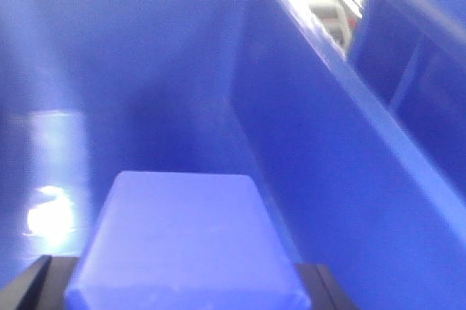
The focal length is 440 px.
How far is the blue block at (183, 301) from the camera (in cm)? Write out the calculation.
Physical size ~ 4.1 cm
Endpoints: (66, 301), (308, 301)
Size in the image = 308 - 66 = 242 px
Depth = focal length * physical size / size in the image = 440 * 4.1 / 242 = 7.5 cm
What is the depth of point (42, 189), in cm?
46.0
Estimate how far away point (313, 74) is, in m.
0.366
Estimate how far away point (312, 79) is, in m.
0.368
